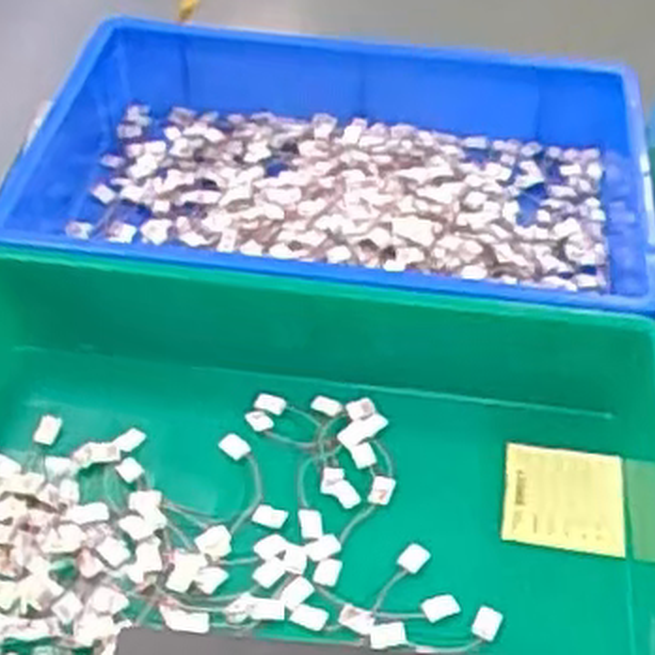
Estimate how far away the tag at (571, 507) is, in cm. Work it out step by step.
Endpoints: (502, 500), (625, 500)
Physical span ≈ 7.2 cm
Span in the image = 625 - 502 = 123 px
Focal length ≈ 1090 px
Depth = focal length · physical span / span in the image = 1090 · 7.2 / 123 = 63.8 cm
